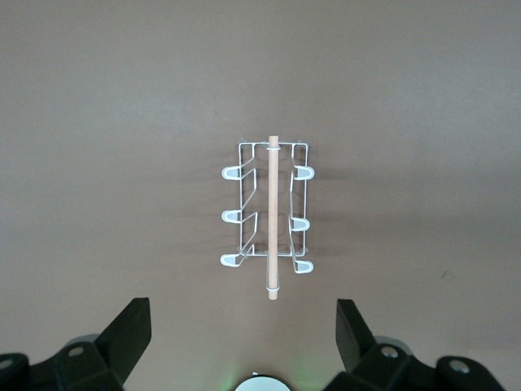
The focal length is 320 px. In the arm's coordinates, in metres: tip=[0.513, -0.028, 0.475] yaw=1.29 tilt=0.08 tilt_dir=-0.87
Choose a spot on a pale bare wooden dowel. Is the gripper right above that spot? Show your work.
Pale bare wooden dowel: pixel (273, 138)
Where the gripper would land: (268, 194)
Error right in the picture ≈ 0.014 m
Error up in the picture ≈ 0.102 m
Picture right, in the arm's axes = (cos(yaw), sin(yaw)) = (cos(1.29), sin(1.29)) = (0.277, 0.961)
Picture up, in the arm's axes = (-sin(yaw), cos(yaw)) = (-0.961, 0.277)
Move = error right · picture right + error up · picture up = 0.014 · (0.277, 0.961) + 0.102 · (-0.961, 0.277) = (-0.094, 0.042) m
Target = tip + move = (0.513, -0.028) + (-0.094, 0.042) = (0.419, 0.014) m
Length of the move = √((-0.094)² + 0.042²) = 0.103 m
Lined up (within 0.02 m)? 0.103 ≥ 0.02, so no
